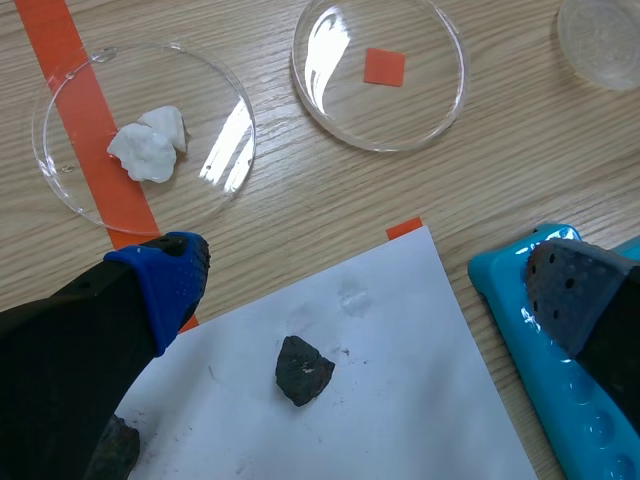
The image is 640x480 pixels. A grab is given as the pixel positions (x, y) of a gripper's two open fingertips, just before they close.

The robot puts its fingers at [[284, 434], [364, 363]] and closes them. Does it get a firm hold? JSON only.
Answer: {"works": false, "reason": "slips"}

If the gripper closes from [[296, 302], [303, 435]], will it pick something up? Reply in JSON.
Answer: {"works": true}

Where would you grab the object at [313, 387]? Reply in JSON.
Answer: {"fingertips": [[258, 401], [340, 333]]}

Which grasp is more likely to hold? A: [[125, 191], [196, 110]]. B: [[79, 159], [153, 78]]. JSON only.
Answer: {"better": "A", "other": "slips"}

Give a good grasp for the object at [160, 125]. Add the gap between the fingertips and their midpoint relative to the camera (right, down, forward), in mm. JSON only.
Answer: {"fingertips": [[106, 193], [201, 99]], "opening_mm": 62, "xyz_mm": [-78, -47, 181]}

